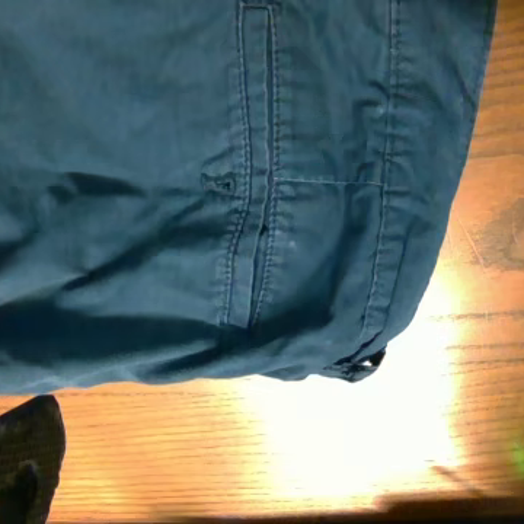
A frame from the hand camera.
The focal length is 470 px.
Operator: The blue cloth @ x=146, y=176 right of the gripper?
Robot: No
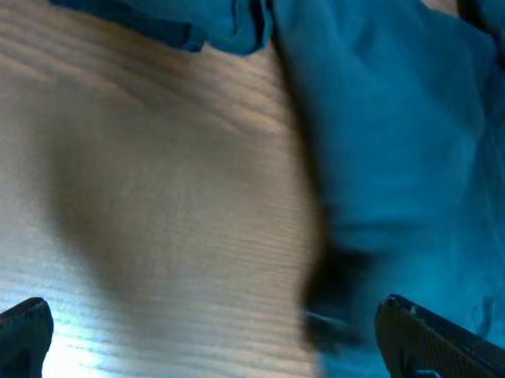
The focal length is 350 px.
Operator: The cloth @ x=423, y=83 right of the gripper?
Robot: Yes
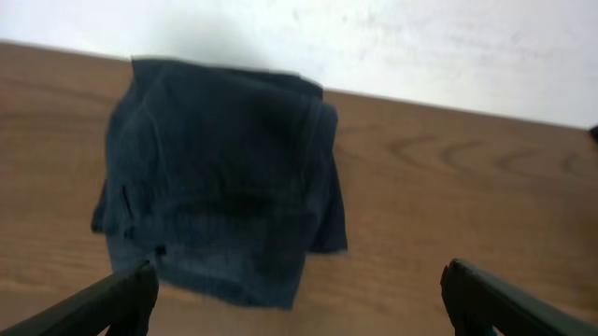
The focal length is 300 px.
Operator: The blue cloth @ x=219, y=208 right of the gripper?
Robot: No
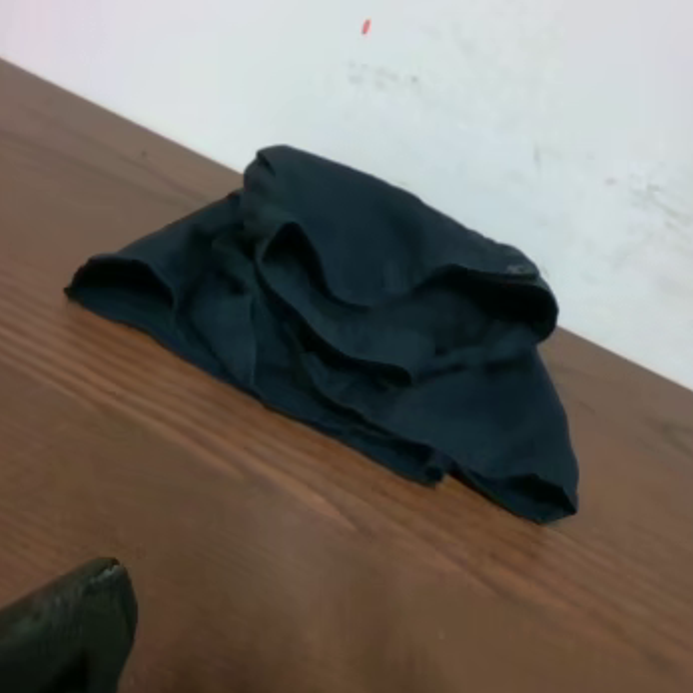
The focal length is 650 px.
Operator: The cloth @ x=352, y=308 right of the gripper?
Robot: No
